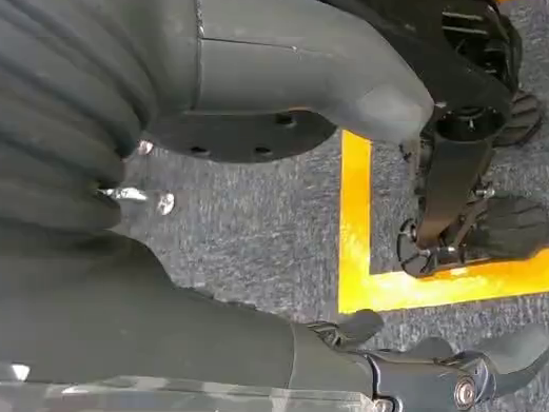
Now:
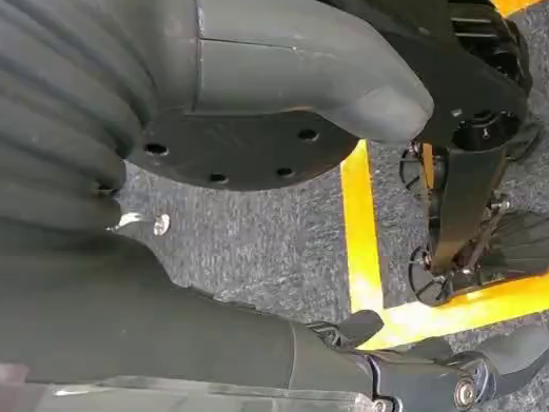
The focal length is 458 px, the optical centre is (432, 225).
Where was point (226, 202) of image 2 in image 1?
hidden
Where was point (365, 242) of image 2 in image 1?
[358, 207]
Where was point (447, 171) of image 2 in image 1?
[432, 155]
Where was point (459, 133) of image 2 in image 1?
[444, 123]
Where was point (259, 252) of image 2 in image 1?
[256, 205]
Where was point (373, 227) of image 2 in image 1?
[368, 193]
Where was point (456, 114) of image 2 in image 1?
[442, 106]
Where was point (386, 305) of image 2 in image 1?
[372, 270]
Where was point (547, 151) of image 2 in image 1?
[546, 137]
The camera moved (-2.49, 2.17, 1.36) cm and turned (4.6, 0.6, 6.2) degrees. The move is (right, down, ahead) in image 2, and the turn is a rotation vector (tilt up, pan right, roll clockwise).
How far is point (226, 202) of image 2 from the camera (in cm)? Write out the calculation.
Same point in image 1: hidden, so can't triangulate
Depth ≈ 117.9 cm
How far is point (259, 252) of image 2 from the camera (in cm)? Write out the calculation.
Same point in image 1: (256, 205)
Lens distortion: small
Corrected for the turn = (256, 205) rotated by (-4.6, -0.6, -6.2) degrees = (251, 261)
Disparity in y = 261 - 252 = 9 px, too small to triangulate
Depth ≈ 107.2 cm
